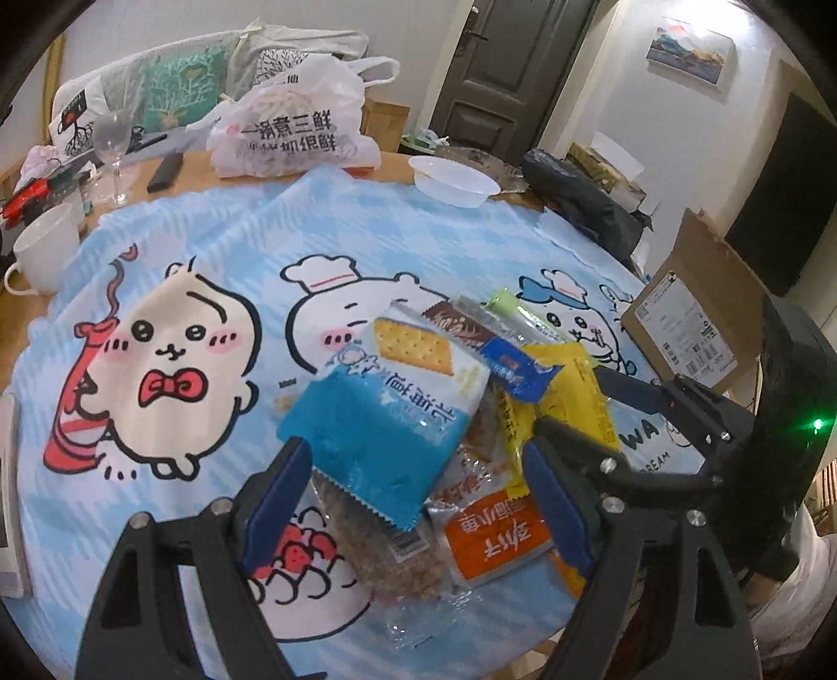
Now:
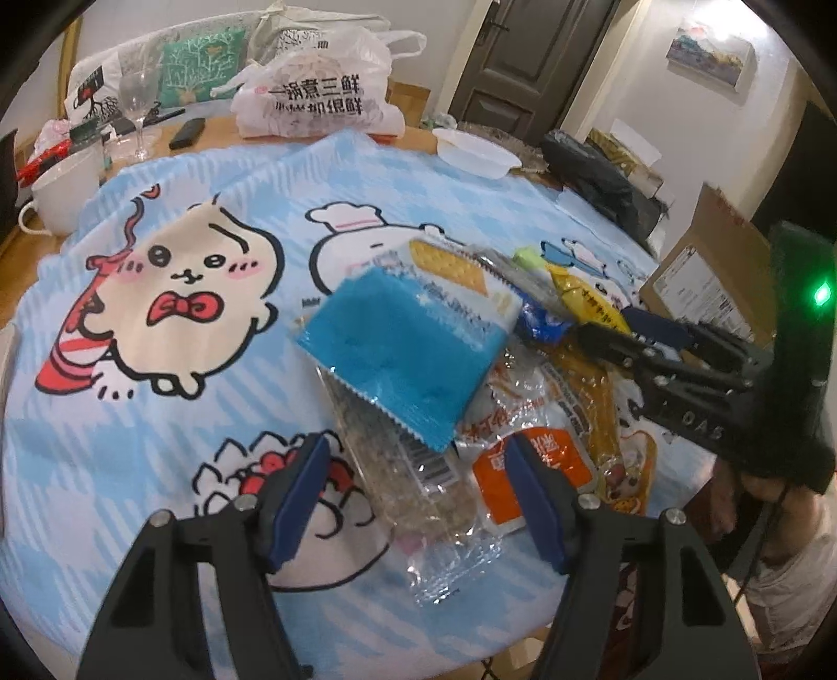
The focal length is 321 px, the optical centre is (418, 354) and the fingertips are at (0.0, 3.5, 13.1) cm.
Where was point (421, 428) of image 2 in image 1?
[390, 511]
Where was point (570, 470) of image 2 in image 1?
[533, 528]
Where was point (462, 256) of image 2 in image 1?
[430, 326]
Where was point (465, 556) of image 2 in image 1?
[437, 608]
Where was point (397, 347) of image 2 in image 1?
[364, 442]
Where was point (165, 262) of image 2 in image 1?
[149, 336]
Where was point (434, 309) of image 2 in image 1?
[396, 408]
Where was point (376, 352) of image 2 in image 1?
[346, 446]
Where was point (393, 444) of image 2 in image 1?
[369, 520]
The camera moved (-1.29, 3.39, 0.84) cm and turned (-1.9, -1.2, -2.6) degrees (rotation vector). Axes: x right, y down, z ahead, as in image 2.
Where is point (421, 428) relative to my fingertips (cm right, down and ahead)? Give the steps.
Match in image 1: (390, 511)
Lens distortion: too large to triangulate
Depth by eye ≈ 11.6 cm
Right of the camera = (x − centre x) × depth ÷ focal length = (421 − 418) × 11.6 ÷ 321 = 0.1 cm
Down from the camera = (y − centre y) × depth ÷ focal length = (428 − 354) × 11.6 ÷ 321 = 2.7 cm
Offset = (right, down, depth) − fingertips = (0.1, 2.7, 11.6) − (0.0, 3.5, 13.1) = (0.1, -0.8, -1.5) cm
Between the fingers? maybe
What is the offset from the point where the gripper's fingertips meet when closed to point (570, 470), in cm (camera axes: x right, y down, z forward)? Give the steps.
Match in image 1: (533, 528)
Lens distortion: too large to triangulate
Depth by eye ≈ 14.0 cm
Right of the camera ≈ 7.6 cm
Down from the camera ≈ 5.8 cm
Offset = (right, down, depth) − fingertips = (7.6, 5.8, 14.0) − (0.0, 3.5, 13.1) = (7.6, 2.3, 0.9) cm
Between the fingers? no
